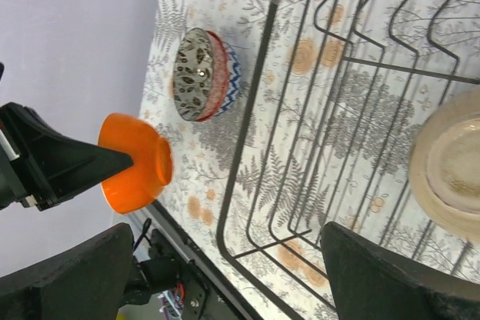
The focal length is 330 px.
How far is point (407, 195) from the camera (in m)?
0.31
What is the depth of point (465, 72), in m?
0.27
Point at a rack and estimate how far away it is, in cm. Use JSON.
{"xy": [385, 57], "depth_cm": 31.4}
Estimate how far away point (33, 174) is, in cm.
30.1
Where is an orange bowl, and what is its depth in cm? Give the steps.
Location: (133, 188)
Edges: (132, 117), (139, 207)
Span in the image = sqrt((139 - 132)^2 + (207 - 117)^2) = 90 px
Actual span ≈ 9.8 cm
Depth = focal length * actual span / span in the image = 330 * 9.8 / 90 = 35.9 cm
